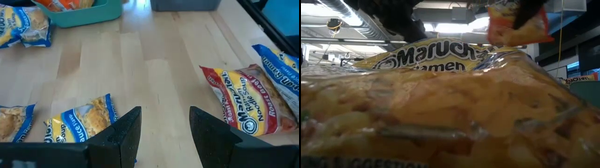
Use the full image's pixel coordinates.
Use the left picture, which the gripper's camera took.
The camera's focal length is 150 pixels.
the maroon-and-yellow packet @ (245, 105) offset from the fingertips along pointing direction (centimetres)	9.3
the blue-and-yellow packet @ (80, 123) offset from the fingertips along pointing direction (centimetres)	9.5
the maroon-and-yellow packet @ (245, 105) lateral offset from jaws (centimetres)	12.2 right
end effector lateral offset to the blue-and-yellow packet @ (80, 123) (centimetres)	11.6 left
